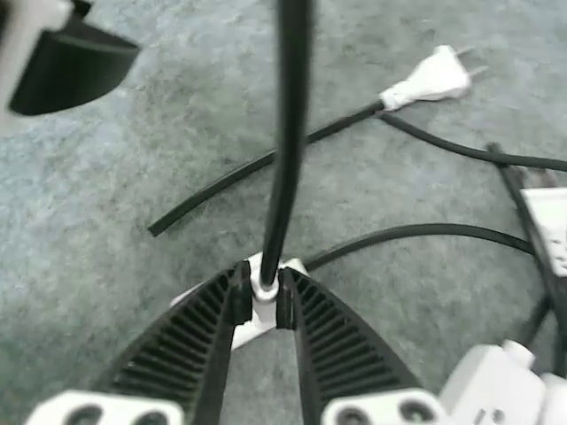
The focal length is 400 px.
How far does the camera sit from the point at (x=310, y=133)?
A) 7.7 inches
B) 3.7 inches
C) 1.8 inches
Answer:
A) 7.7 inches
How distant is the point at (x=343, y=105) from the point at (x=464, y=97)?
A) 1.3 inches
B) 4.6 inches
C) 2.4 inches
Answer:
C) 2.4 inches
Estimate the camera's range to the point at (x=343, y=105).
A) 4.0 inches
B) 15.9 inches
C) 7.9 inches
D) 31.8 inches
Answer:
C) 7.9 inches
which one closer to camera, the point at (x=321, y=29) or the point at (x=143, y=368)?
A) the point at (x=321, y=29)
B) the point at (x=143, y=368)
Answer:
B) the point at (x=143, y=368)
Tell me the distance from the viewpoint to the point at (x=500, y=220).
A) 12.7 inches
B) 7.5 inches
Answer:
B) 7.5 inches
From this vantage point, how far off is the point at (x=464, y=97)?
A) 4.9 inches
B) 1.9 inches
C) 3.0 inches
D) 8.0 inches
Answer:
D) 8.0 inches
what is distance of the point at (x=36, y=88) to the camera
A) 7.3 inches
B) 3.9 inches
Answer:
B) 3.9 inches
